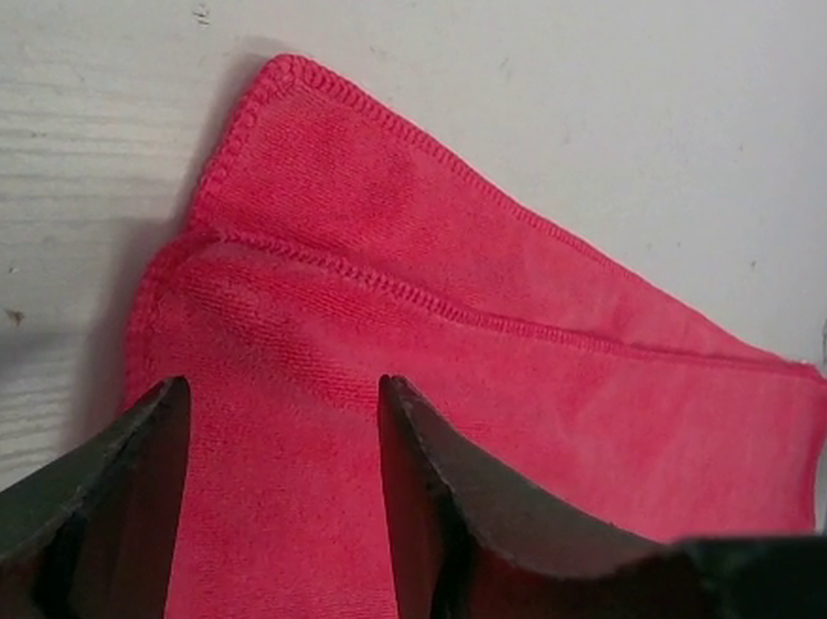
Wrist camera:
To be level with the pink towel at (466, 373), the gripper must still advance 6.2 cm.
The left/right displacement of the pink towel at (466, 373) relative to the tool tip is 5.8 cm right.
